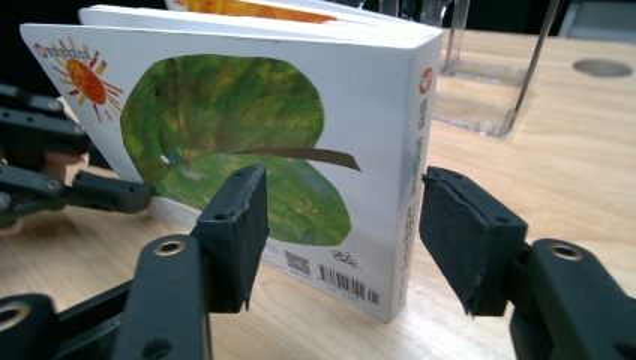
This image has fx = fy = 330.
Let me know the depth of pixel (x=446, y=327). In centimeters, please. 15.0 centimeters
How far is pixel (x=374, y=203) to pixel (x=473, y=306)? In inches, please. 1.5 inches
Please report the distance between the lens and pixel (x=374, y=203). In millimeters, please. 102 millimeters
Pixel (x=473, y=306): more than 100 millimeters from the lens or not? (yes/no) no
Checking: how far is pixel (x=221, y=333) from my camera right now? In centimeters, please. 15.9 centimeters
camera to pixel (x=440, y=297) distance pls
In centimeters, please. 16.2 centimeters
